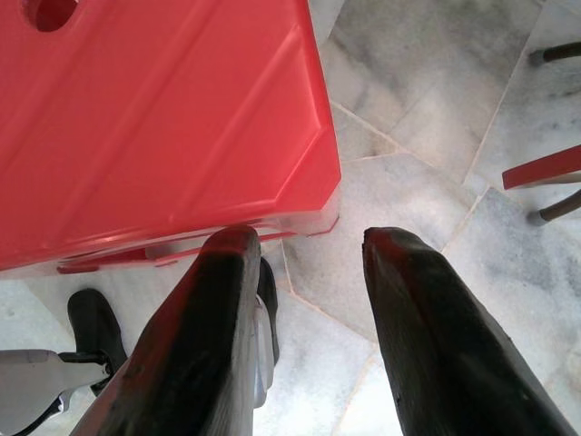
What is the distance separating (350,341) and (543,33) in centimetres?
60.1

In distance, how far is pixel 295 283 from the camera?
603 mm

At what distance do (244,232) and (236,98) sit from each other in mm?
90

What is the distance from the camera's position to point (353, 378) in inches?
23.57

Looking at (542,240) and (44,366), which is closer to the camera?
(44,366)

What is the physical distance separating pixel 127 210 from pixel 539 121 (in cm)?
66.9

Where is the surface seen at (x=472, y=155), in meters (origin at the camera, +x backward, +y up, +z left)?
(-0.600, 0.098, -0.301)

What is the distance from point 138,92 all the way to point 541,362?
2.333 feet

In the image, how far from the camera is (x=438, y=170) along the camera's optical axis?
23.66 inches

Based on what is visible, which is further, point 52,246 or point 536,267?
point 536,267

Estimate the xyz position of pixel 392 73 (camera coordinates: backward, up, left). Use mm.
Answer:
(-607, 236, -171)

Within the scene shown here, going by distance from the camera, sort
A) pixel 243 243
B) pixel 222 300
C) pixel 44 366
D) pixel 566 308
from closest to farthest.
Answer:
pixel 222 300 → pixel 243 243 → pixel 44 366 → pixel 566 308

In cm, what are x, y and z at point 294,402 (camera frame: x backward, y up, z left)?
(-60.2, -31.0, -0.7)

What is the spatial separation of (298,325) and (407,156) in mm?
331

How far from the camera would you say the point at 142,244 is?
181mm

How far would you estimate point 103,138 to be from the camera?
0.170 metres

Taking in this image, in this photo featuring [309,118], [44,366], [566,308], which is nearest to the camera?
[309,118]

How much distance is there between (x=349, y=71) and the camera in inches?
23.97

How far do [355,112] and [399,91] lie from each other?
0.082 metres

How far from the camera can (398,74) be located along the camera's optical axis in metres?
0.607

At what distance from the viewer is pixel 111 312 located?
23.83 inches

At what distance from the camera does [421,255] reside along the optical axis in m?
0.074

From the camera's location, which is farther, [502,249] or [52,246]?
[502,249]
